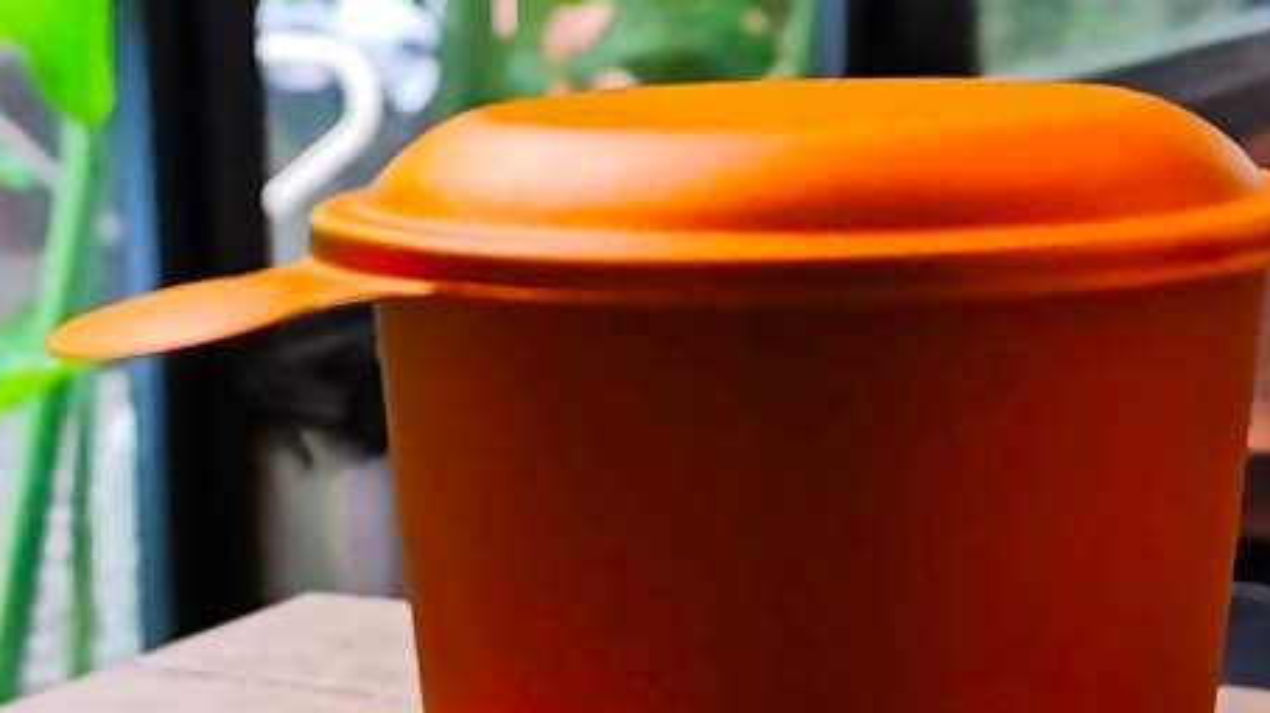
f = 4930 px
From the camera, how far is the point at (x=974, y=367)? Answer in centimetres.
about 36.0cm
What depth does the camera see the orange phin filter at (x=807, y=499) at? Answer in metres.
about 0.363m
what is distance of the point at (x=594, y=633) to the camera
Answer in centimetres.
about 37.2cm
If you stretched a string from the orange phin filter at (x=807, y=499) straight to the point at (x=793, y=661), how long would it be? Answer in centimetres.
about 1.2cm
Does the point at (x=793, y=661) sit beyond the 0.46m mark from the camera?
no
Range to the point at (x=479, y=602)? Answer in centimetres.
about 38.1cm
